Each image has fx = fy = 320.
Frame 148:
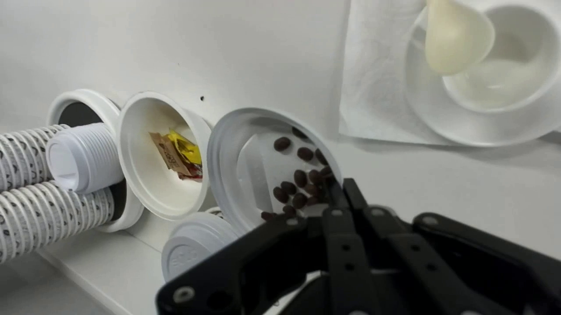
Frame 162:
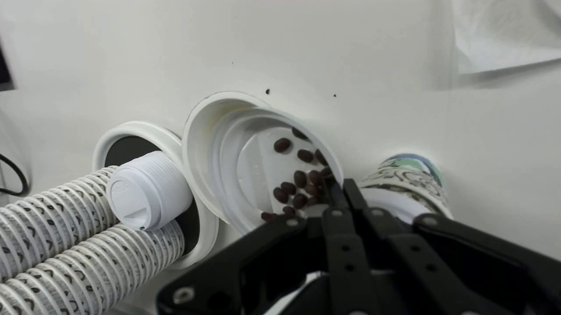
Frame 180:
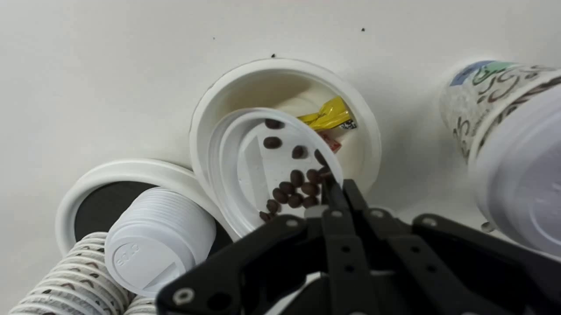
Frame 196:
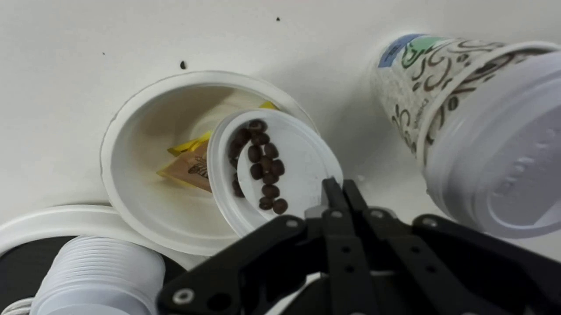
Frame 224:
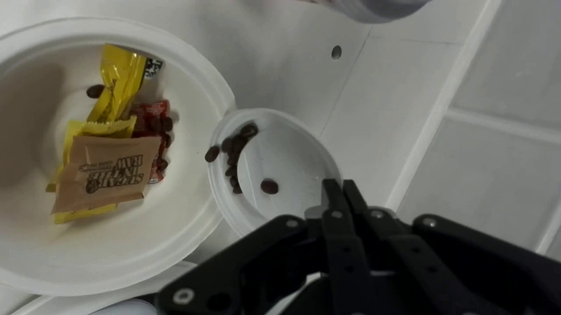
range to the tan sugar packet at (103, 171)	19 centimetres
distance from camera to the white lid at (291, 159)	19 centimetres
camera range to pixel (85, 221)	21 centimetres
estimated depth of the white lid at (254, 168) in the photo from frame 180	20 centimetres
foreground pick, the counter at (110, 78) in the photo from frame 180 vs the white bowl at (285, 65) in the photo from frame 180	The white bowl
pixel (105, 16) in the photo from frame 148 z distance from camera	45 centimetres
